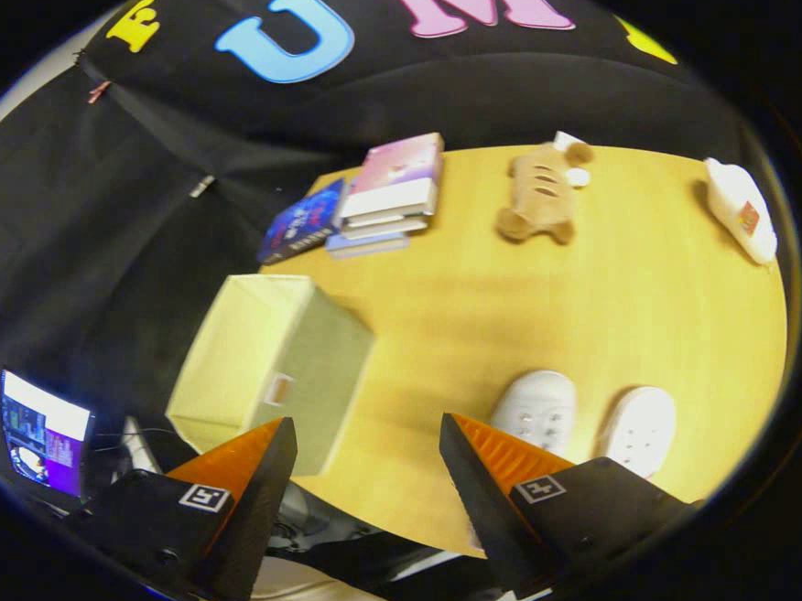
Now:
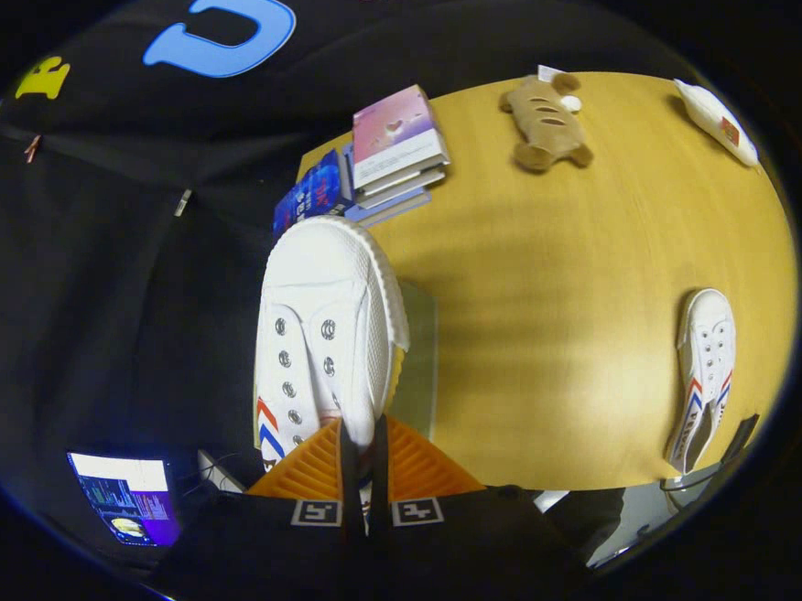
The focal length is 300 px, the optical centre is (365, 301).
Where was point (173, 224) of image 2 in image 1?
[185, 203]
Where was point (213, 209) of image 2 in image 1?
[227, 201]
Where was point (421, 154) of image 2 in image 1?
[408, 199]
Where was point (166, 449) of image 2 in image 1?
[97, 402]
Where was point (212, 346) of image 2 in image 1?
[176, 327]
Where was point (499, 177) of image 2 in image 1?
[476, 238]
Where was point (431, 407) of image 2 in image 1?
[334, 443]
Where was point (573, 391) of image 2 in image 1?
hidden
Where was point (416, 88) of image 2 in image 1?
[435, 136]
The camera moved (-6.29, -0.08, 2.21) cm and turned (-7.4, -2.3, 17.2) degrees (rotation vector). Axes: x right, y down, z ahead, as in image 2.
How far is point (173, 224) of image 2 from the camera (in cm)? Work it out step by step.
In image 1: (185, 203)
Lens distortion: too large to triangulate
Estimated depth ≈ 92.4 cm
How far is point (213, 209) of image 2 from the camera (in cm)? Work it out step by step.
In image 1: (227, 201)
Lens distortion: too large to triangulate
Estimated depth ≈ 103.2 cm
